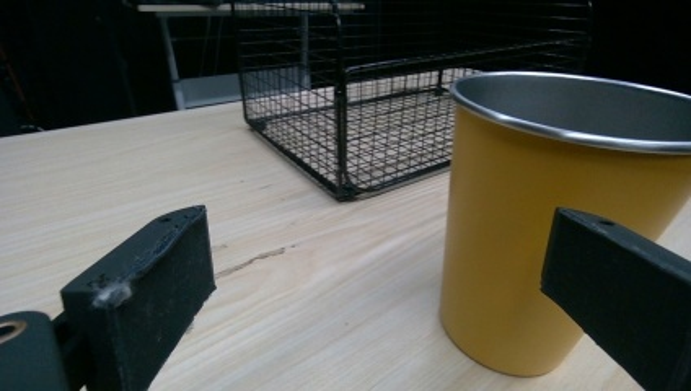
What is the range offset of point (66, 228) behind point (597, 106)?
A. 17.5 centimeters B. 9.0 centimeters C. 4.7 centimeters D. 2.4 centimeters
B.
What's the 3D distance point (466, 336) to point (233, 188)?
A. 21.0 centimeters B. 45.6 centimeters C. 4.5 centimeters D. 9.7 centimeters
A.
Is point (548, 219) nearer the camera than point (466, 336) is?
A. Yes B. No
A.
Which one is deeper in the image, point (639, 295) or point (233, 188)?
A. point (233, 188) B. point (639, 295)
A.
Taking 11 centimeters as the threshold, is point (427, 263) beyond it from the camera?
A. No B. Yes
B.
